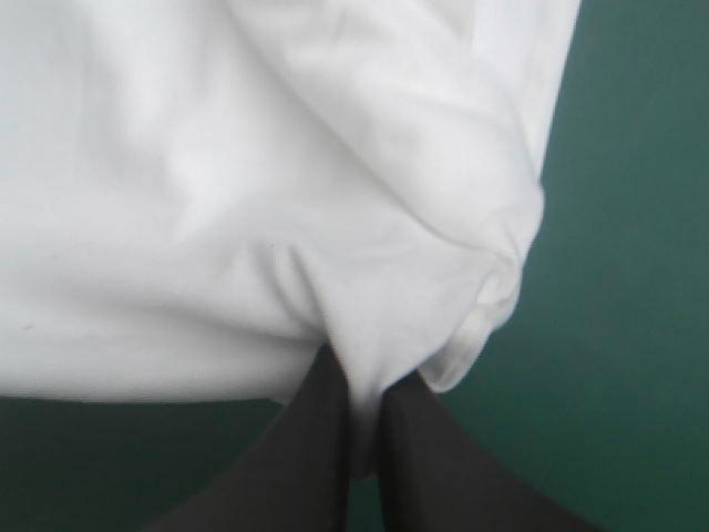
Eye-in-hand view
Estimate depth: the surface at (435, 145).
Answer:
164 mm.
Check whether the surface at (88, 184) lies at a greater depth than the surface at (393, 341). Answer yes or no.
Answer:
Yes.
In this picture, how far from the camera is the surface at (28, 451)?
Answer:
195 mm.
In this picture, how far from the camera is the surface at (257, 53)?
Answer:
172 mm.
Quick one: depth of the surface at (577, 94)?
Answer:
183 mm.
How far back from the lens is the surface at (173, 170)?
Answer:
173 mm.
